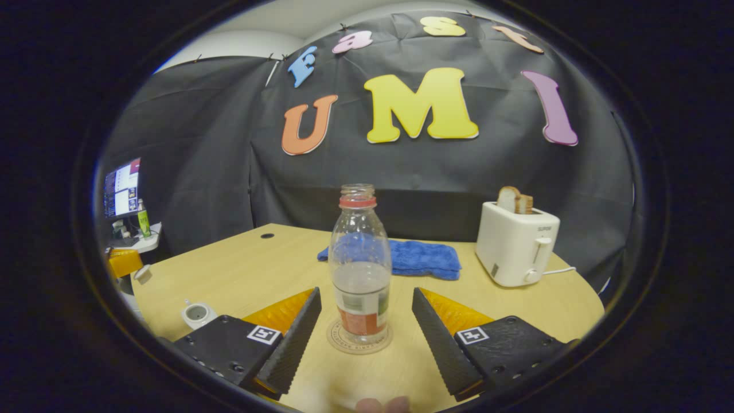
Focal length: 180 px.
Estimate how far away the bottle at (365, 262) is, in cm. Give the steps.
Actual span ≈ 5.6 cm
Edge pixels: (329, 268), (390, 259)
Span in pixels = √((390 − 329)² + (268 − 259)²) = 62 px
Distance = focal length × actual span ÷ span in pixels = 180 × 5.6 ÷ 62 = 16.3 cm
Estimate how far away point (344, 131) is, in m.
0.636
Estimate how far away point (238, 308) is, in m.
0.242
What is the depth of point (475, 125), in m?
0.420
